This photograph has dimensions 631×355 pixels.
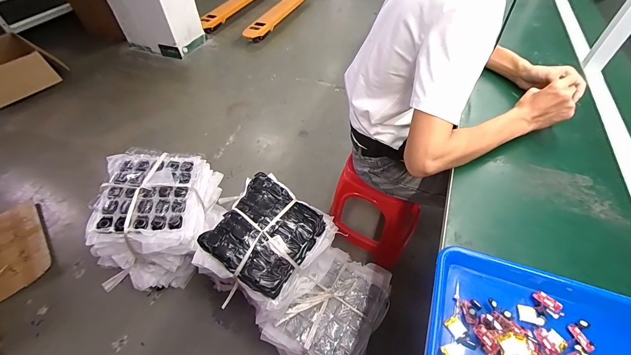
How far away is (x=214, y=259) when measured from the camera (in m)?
0.762

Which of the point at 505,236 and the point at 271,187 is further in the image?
the point at 271,187

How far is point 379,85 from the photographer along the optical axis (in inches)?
25.80

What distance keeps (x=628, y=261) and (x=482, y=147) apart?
25.9 cm

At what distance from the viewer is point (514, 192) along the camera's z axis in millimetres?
524

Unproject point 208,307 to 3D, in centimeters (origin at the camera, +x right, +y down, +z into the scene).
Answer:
(-42.1, 51.3, 111.3)

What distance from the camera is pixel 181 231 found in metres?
0.867

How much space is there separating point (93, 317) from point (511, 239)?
149.8cm

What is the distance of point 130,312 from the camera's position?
3.812 feet

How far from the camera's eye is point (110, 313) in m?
1.160

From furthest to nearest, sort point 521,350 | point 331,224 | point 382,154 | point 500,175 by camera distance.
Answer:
point 331,224 → point 382,154 → point 500,175 → point 521,350

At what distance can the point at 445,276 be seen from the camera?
0.401 metres

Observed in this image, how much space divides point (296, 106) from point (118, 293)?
1389mm

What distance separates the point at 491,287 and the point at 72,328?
151.1cm

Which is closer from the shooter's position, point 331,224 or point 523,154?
point 523,154

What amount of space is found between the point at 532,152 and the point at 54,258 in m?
1.895

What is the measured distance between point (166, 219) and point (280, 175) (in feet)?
2.377

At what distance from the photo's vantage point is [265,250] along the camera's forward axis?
2.552ft

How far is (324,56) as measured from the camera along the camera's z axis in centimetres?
231.8

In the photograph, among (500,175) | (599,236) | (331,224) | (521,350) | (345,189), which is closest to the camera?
(521,350)

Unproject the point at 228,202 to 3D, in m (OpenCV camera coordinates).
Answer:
(-0.352, 0.103, 1.145)

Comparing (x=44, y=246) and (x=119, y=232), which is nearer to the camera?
(x=119, y=232)

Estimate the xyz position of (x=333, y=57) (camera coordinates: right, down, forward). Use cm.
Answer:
(14.3, -97.1, 228.9)
